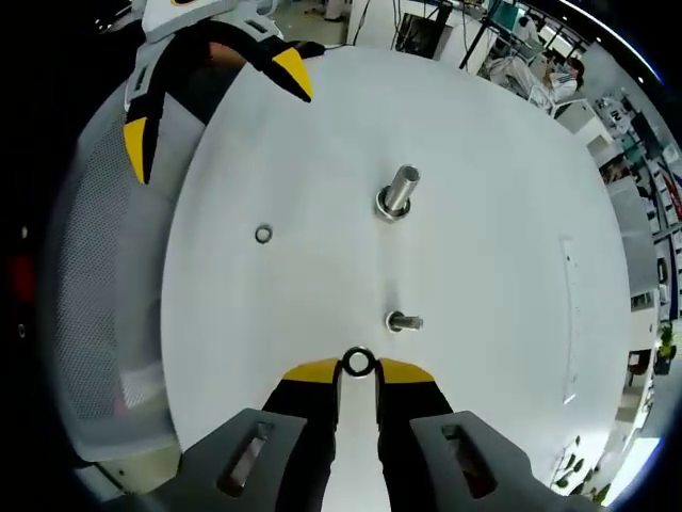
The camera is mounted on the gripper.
The camera is separated from the spot at (482,243) by 23.2cm.
The camera sees the spot at (459,337) at a depth of 20.4cm.
The distance from the camera to the spot at (311,164) is 23.4cm.
Of the spot at (209,335) and the spot at (416,194), the one sitting further away is the spot at (416,194).
Taking depth into account, the spot at (459,337) and the spot at (273,120) are 34.7cm apart.
The spot at (273,120) is at a depth of 24.8cm.
